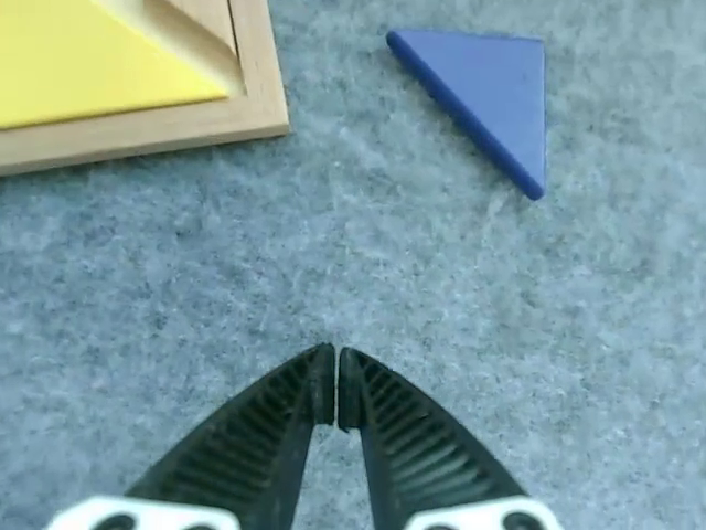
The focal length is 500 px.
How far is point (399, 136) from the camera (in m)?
0.154
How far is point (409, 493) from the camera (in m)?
0.081
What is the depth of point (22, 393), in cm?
13.8
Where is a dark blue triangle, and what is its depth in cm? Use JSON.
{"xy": [487, 93], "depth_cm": 15.1}
